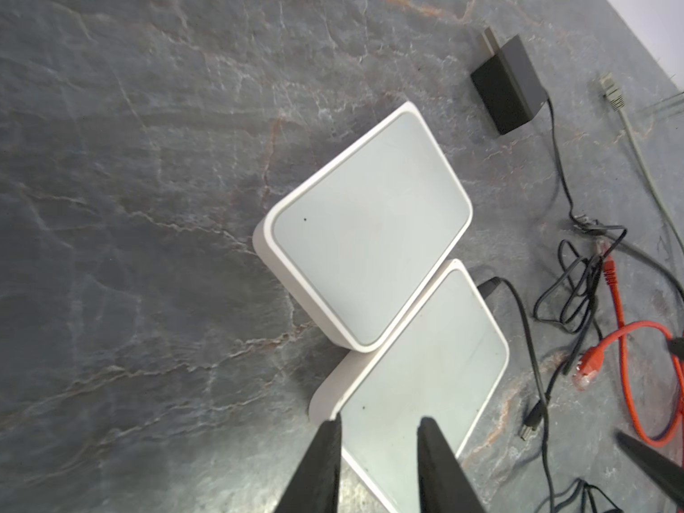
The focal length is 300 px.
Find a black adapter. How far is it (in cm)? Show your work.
Position in the image: (505, 79)
Endpoints: (483, 33), (527, 121)
Apparent size = √((527 - 483)² + (121 - 33)²) = 98 px
Actual size ≈ 6.8 cm
Distance = focal length · actual size / apparent size = 300 · 6.8 / 98 = 20.8 cm
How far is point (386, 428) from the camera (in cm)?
13.0
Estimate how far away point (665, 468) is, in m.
0.14
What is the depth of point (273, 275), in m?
0.13
